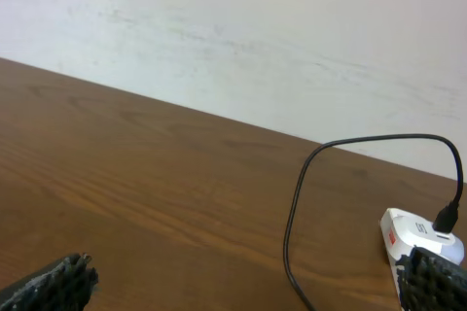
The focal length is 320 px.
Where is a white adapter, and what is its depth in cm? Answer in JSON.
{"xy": [408, 229], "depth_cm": 32.6}
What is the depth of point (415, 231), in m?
0.323
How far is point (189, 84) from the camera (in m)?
0.617
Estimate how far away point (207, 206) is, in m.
0.388
